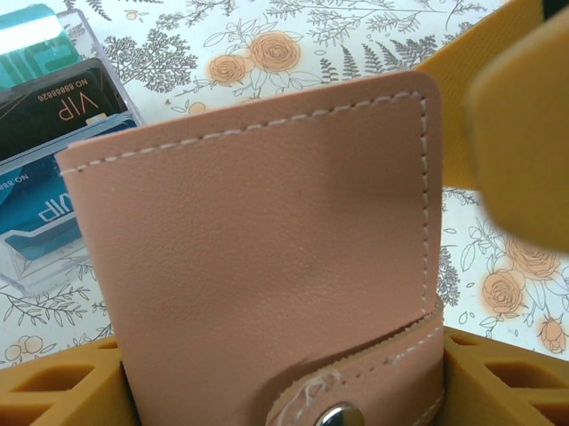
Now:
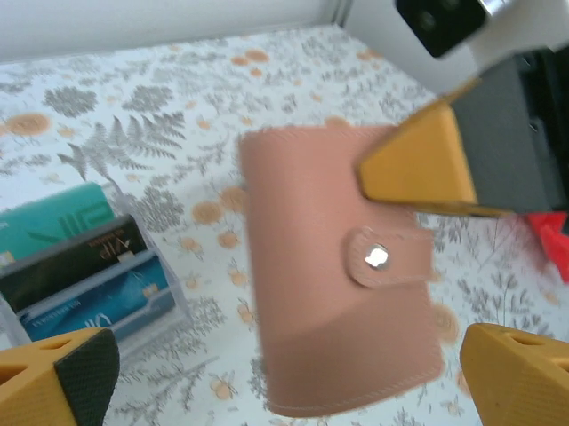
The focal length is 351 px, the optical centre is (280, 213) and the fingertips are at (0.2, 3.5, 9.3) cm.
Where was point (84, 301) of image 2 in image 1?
[34, 175]
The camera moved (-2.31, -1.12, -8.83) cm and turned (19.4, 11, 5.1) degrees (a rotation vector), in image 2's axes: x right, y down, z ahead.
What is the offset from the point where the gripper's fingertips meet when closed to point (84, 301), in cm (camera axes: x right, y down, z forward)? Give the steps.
In image 1: (34, 175)
Lens distortion: small
With the camera's turn undone = (34, 175) rotated by (-19.4, -11, -5.1) degrees = (-93, 331)
Disparity in x = -93 - 84 = -177 px
Pixels from centre = -93 - 280 = -373 px
Depth = (focal length * move right - pixels from centre * move ahead) / disparity = (351 * (-2.31) - (-373) * (-8.83)) / (-177) = (-810.81 - 3293.59) / (-177) = -4104.4 / (-177) = 23.2 cm
Right of the camera ~ -13.2 cm
Down from the camera ~ 5.9 cm
Offset = (right, down, depth) - fingertips = (-13.2, 5.9, 23.2) - (0.2, 3.5, 9.3) = (-13.4, 2.4, 13.9) cm
Would closing now pinch that exact spot? no
